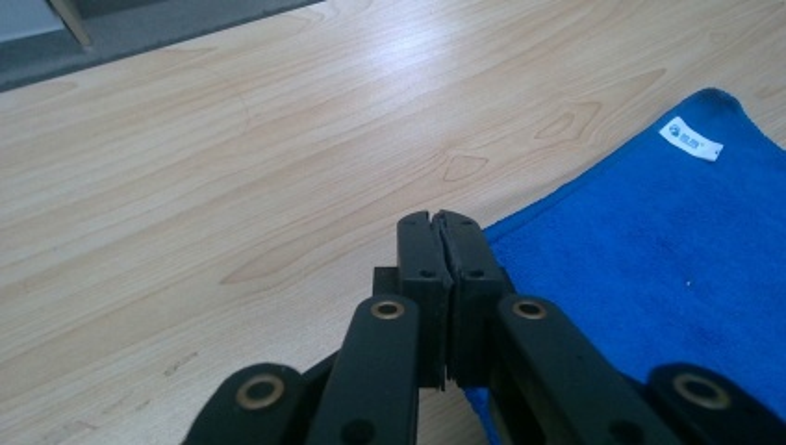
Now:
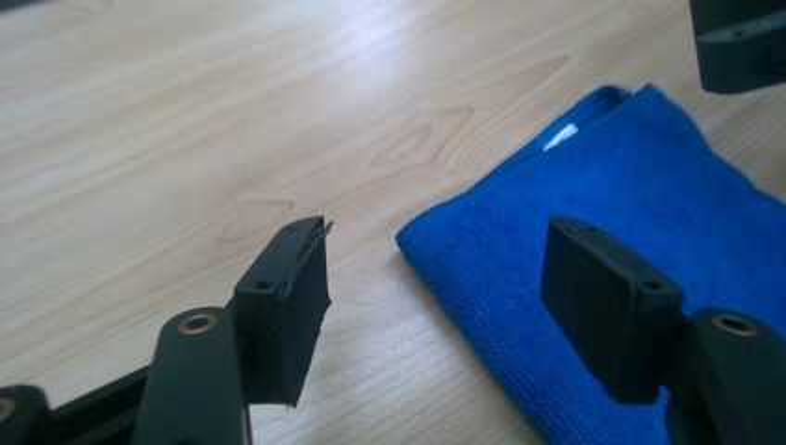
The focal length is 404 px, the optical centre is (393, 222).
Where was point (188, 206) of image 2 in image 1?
[416, 157]
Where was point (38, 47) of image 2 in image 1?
[282, 45]
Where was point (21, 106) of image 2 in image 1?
[284, 85]
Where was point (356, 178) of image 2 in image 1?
[527, 146]
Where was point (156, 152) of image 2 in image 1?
[385, 121]
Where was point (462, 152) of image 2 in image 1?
[598, 133]
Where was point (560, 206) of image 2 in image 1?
[677, 170]
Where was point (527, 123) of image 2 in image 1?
[641, 115]
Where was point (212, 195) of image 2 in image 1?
[430, 151]
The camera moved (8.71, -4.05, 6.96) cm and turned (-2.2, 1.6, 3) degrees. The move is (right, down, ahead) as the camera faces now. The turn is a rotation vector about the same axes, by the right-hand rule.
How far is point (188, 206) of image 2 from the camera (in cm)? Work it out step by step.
Match in image 1: (416, 157)
Lens distortion: small
Without the rotation = (416, 157) rotated by (2.2, -1.6, -3) degrees = (401, 140)
Shift in x = 401 - 188 = 213 px
Pixels from centre = 401 - 393 = 8 px
Depth = (focal length * move right - pixels from centre * move ahead) / shift = (404 * 8.71 - 8 * 6.96) / 213 = (3518.84 - 55.68) / 213 = 3463.16 / 213 = 16.3 cm
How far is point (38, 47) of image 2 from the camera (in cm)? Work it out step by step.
Match in image 1: (282, 45)
Lens distortion: small
Without the rotation = (282, 45) rotated by (2.2, -1.6, -3) degrees = (258, 31)
Shift in x = 258 - 38 = 220 px
Pixels from centre = 258 - 393 = -135 px
Depth = (focal length * move right - pixels from centre * move ahead) / shift = (404 * 8.71 - (-135) * 6.96) / 220 = (3518.84 - (-939.6)) / 220 = 4458.44 / 220 = 20.3 cm
